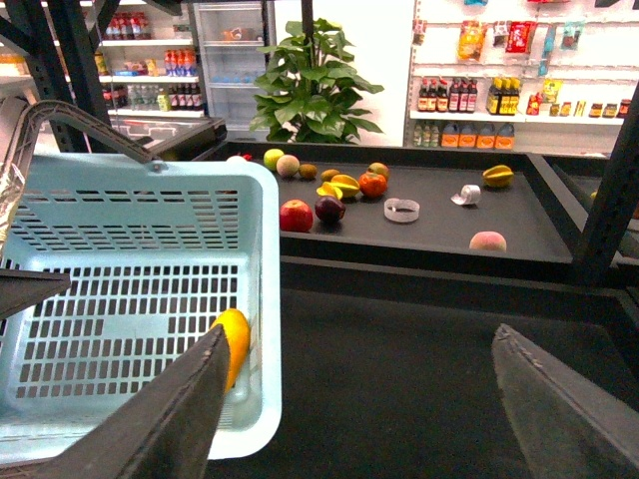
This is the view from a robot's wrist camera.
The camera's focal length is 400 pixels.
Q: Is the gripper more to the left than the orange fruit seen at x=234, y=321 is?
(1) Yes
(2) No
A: 2
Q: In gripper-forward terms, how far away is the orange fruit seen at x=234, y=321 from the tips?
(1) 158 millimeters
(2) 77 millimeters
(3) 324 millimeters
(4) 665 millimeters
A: 3
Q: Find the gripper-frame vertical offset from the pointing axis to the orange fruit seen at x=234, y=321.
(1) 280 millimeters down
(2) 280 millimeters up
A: 1
